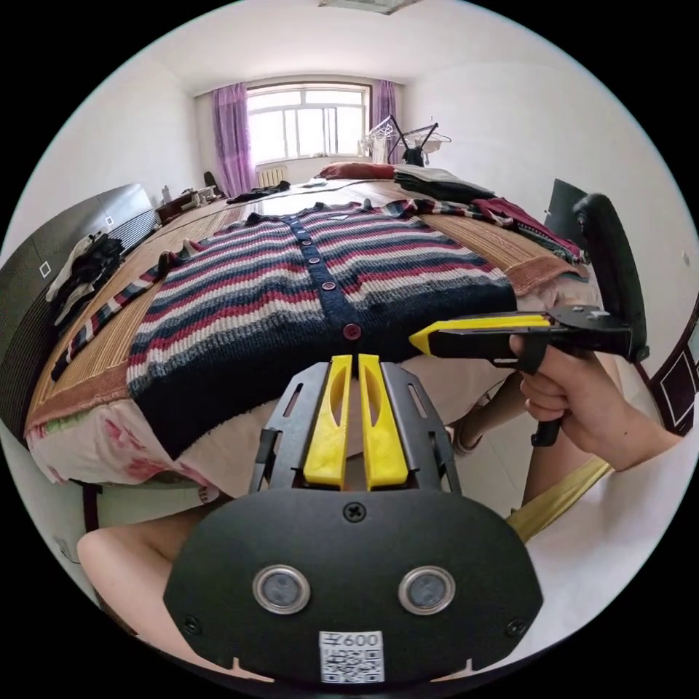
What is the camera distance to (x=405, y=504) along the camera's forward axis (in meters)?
0.048

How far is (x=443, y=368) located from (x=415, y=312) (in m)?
0.087

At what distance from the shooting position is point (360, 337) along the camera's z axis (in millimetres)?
234

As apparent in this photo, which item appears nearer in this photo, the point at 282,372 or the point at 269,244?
the point at 282,372

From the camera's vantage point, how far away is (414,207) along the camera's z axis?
1.765 ft

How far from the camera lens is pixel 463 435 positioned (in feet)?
2.418

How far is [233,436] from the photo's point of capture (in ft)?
0.659

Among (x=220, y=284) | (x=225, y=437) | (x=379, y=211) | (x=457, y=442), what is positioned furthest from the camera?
(x=457, y=442)

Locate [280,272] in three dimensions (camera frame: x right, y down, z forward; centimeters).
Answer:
(-12.2, -14.1, 32.2)

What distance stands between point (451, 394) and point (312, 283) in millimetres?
275

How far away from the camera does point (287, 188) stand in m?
1.290

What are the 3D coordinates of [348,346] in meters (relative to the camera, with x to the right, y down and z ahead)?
(-0.004, -0.010, 0.229)

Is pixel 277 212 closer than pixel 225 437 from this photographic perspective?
No

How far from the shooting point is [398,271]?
33.1 centimetres

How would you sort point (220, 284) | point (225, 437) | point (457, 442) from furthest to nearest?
point (457, 442) → point (220, 284) → point (225, 437)

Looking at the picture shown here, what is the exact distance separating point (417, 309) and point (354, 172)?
1.703 meters

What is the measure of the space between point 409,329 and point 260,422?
0.208 metres

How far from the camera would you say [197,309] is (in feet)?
0.901

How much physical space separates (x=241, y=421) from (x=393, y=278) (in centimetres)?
29.8

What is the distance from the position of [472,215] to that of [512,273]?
15.11 inches

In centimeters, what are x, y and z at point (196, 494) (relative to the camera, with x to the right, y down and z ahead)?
(-65.0, 57.9, 58.2)

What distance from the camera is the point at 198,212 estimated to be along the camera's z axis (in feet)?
3.564

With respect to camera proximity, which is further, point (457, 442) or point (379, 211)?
point (457, 442)
